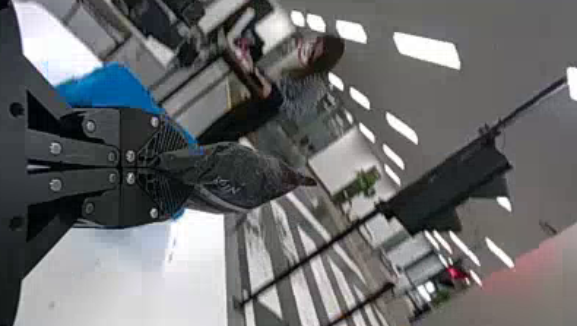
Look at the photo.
**What's the depth of the point at <532, 174> in this frame in m? Roughly is fine.**
3.3 m

**For this photo, is the point at <323, 250> or the point at <329, 105> closer to the camera?**
the point at <323, 250>

**The point at <497, 54> or the point at <151, 236>, farther from camera?**
the point at <497, 54>

**From the viewpoint of this shot, is the point at <360, 316> under 3 m away?**
no

**please estimate depth for the point at <431, 199>
Use m. Roughly is fine.**
1.9 m

